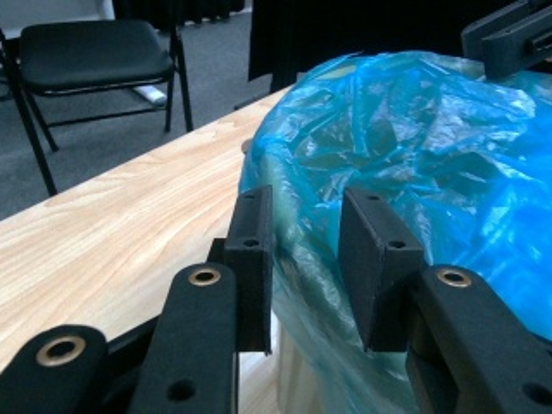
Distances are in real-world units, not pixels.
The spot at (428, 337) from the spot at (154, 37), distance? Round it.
Approx. 1.23 metres.

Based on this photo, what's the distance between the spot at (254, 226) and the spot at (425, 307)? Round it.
Approx. 0.04 metres.

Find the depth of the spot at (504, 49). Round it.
Approx. 0.19 metres.

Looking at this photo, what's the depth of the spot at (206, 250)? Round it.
Approx. 0.35 metres.

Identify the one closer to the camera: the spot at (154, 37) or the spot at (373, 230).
The spot at (373, 230).

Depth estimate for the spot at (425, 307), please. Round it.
Approx. 0.07 metres.

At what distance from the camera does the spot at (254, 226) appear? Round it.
Approx. 0.09 metres.

